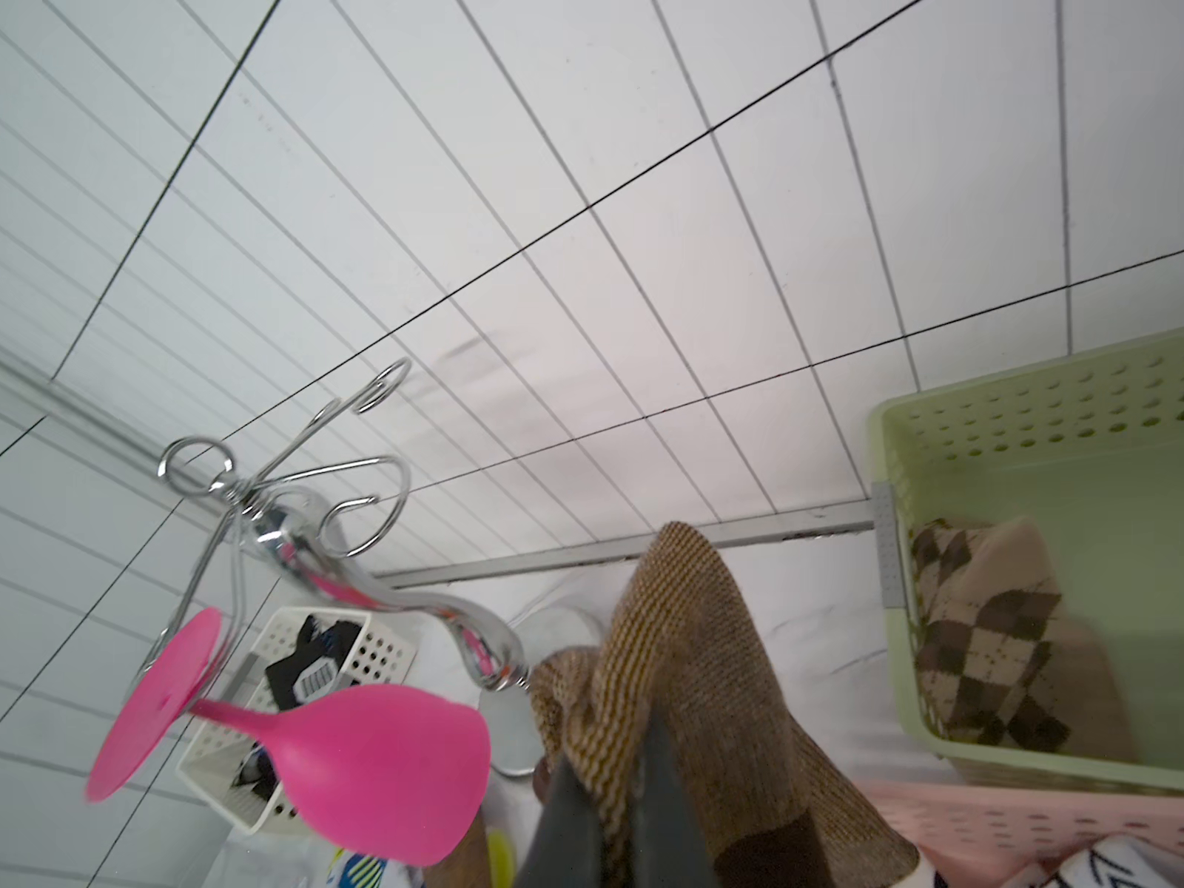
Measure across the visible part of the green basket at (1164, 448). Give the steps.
Real size ≈ 22.0 cm
Opposite edges: (1107, 348), (1107, 789)
Apparent size = 789 - 348 = 441 px
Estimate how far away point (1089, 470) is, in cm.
32.5
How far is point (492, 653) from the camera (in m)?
0.42
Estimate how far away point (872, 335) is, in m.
0.32
